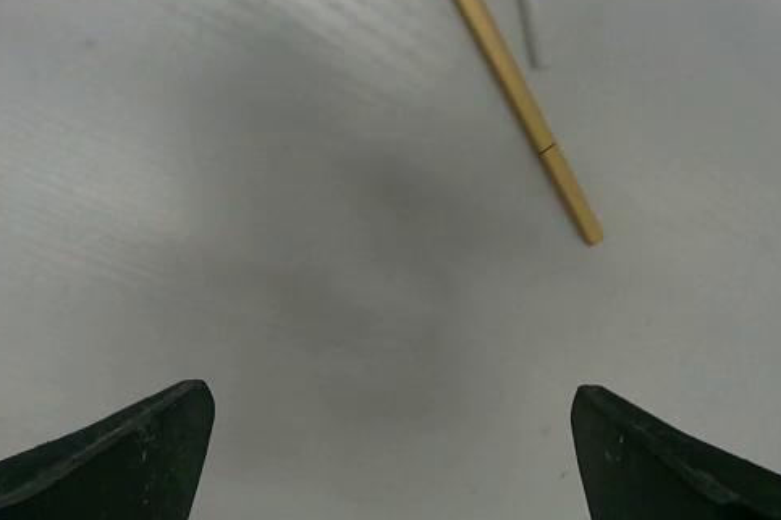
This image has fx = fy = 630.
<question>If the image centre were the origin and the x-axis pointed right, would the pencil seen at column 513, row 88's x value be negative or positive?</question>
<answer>positive</answer>
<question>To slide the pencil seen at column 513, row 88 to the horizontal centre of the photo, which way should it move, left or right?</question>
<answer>left</answer>
